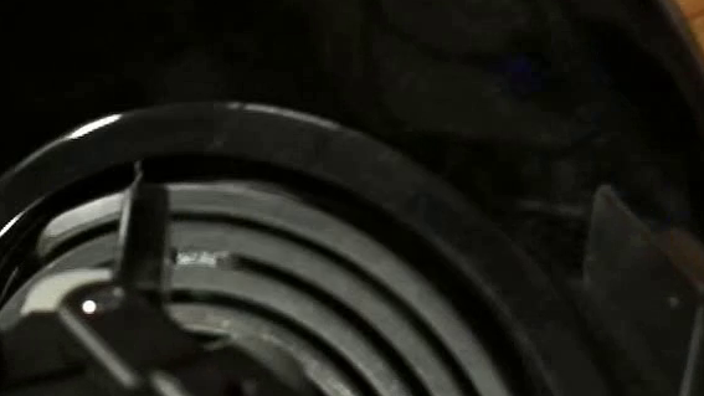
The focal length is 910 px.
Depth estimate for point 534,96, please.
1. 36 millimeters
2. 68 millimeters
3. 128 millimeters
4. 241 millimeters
4
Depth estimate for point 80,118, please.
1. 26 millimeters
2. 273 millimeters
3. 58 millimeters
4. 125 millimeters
2
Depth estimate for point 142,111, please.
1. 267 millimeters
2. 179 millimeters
1
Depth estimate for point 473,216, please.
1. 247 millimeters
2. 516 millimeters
1
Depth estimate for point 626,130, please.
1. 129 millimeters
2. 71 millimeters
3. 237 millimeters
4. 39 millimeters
3
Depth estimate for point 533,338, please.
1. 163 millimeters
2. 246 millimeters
2
